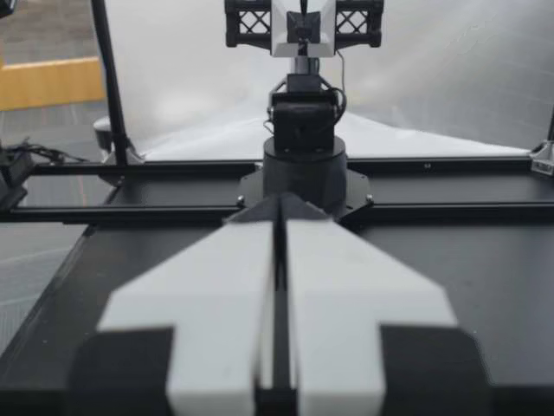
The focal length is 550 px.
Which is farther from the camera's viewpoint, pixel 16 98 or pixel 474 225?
pixel 16 98

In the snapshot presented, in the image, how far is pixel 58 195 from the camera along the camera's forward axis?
955mm

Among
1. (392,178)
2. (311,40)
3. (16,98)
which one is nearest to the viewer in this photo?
(311,40)

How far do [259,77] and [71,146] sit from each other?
1.694 metres

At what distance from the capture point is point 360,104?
1.196 m

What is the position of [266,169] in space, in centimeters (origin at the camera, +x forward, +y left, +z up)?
(77.1, 1.2, 6.5)

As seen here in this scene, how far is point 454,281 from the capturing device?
664 mm

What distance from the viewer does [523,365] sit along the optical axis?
536mm

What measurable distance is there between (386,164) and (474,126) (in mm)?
265

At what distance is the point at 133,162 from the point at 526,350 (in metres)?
0.697

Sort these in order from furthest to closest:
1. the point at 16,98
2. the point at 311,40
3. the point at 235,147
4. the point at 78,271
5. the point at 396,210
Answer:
1. the point at 16,98
2. the point at 235,147
3. the point at 396,210
4. the point at 78,271
5. the point at 311,40

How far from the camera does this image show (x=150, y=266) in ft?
2.334

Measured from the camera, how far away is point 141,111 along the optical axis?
1.087 meters

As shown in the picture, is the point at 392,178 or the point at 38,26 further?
the point at 38,26

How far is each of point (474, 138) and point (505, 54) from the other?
0.171 m

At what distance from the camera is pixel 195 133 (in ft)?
3.761

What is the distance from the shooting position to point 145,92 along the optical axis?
3.528 feet

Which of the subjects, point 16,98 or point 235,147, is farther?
point 16,98

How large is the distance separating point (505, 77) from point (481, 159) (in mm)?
192

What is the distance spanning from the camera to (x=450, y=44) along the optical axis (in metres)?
1.062

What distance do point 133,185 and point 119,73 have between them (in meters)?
0.241

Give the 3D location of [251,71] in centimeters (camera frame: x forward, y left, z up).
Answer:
(113.9, 4.7, 29.9)

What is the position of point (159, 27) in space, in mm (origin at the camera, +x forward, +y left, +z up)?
(1031, 215, 353)
